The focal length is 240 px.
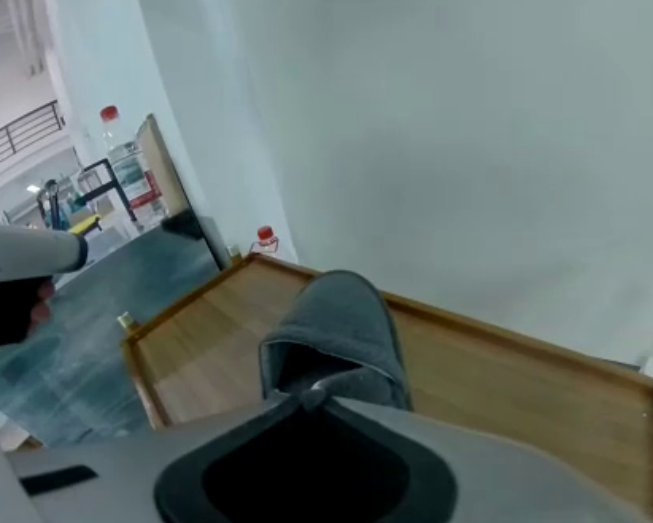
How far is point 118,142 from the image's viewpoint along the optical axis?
31.3 centimetres

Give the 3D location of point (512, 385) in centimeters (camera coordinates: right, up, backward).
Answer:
(17.9, -11.4, -18.0)

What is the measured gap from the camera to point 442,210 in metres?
0.353

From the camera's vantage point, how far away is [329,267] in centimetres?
56.3

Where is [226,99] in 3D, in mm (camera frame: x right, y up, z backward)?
(-189, 319, -397)

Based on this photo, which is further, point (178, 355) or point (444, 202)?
point (444, 202)

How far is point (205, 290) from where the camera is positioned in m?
0.400

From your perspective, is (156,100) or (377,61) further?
(156,100)

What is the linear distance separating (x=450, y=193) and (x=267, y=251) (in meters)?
0.342

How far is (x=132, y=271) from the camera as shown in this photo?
33.1cm

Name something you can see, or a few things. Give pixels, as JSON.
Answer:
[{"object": "slipper", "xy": [343, 328]}]

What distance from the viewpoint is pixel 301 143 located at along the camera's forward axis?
0.432 m

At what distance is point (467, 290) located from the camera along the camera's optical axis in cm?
39.1

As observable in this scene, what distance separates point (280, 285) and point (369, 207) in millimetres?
209

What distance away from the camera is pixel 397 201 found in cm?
38.9

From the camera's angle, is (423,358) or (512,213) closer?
(423,358)

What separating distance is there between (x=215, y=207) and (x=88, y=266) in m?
0.250

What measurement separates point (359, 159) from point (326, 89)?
128 mm
